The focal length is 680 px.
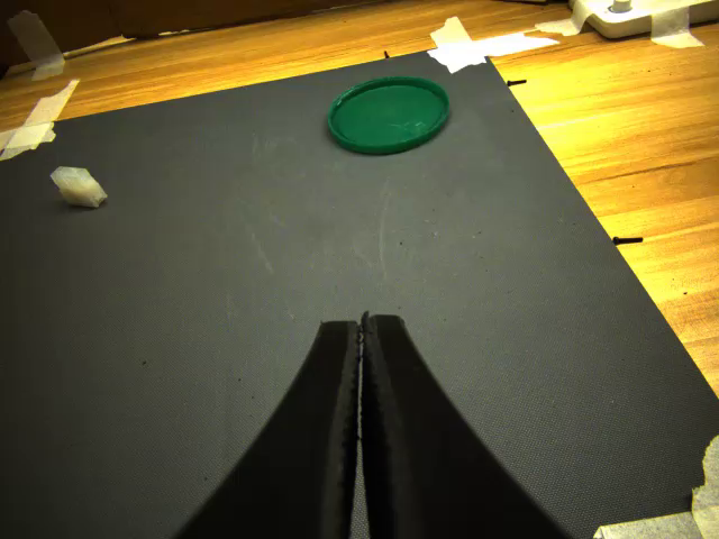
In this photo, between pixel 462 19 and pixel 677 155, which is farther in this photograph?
pixel 462 19

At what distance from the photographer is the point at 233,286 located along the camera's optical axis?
347mm

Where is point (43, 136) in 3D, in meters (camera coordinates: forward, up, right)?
(0.475, 0.093, -0.219)

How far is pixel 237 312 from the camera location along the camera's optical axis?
13.23 inches

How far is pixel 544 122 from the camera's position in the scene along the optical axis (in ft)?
1.331

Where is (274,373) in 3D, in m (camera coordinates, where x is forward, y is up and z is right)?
(0.309, -0.046, -0.039)

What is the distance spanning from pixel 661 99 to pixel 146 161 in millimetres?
311

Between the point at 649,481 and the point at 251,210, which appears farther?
the point at 251,210

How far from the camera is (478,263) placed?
333mm

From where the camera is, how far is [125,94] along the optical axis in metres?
0.500

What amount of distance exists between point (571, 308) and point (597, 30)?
0.244 meters

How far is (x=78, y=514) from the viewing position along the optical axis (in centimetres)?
27.6

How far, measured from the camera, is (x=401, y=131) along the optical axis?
41.8 centimetres

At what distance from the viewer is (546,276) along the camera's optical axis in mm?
322

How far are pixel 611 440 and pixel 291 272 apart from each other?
0.169 meters

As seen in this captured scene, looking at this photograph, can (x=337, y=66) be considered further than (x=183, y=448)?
Yes

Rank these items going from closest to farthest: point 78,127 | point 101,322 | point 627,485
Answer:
point 627,485, point 101,322, point 78,127

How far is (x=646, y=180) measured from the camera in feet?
1.176

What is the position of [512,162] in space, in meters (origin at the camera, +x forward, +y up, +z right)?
(0.380, 0.060, 0.084)

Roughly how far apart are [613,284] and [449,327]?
0.077 m

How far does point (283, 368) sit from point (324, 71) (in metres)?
0.250

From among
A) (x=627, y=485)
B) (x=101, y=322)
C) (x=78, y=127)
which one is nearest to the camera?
(x=627, y=485)

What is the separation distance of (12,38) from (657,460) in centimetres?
56.1
